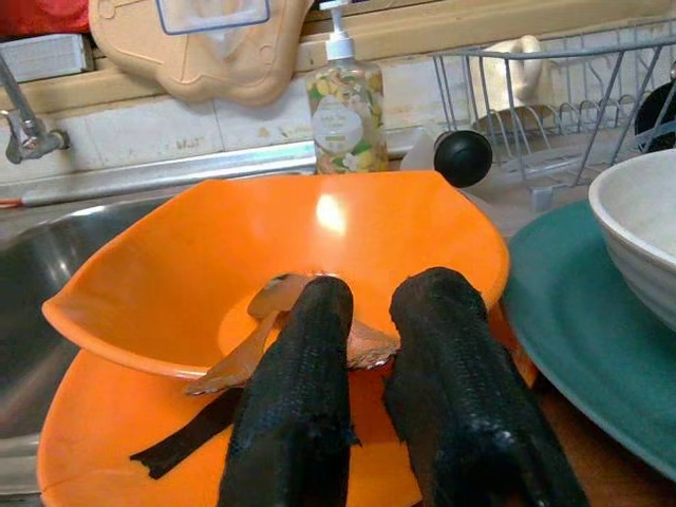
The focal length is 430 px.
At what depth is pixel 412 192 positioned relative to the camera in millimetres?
257

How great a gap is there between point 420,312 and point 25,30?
75.3 cm

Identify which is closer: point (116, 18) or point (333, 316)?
point (333, 316)

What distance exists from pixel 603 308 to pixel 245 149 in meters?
0.505

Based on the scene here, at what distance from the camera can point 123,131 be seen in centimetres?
60.8

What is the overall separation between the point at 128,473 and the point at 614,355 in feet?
0.650

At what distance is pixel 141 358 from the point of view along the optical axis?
0.132 m

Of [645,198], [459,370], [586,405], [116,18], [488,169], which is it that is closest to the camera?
[459,370]

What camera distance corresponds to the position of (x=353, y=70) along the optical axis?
0.426 meters

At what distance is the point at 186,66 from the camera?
547 mm

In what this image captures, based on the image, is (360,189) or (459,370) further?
(360,189)

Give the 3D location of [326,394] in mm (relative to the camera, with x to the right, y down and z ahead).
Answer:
(-2, 22, 63)

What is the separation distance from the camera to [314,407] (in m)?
0.060

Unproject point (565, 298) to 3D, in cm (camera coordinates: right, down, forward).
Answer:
(11.2, 2.5, 20.7)

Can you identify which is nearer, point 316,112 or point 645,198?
point 645,198

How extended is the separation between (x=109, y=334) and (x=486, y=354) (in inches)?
5.59

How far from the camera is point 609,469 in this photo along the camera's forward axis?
0.482 feet

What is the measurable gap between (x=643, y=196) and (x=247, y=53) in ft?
1.554

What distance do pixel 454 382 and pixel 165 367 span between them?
0.319 feet

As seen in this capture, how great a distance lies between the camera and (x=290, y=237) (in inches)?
10.88

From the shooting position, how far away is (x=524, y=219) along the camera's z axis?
308 millimetres

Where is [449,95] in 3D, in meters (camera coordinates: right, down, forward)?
(0.143, -0.196, 0.543)

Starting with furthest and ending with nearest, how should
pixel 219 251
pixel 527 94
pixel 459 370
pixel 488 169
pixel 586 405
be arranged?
pixel 527 94, pixel 488 169, pixel 219 251, pixel 586 405, pixel 459 370
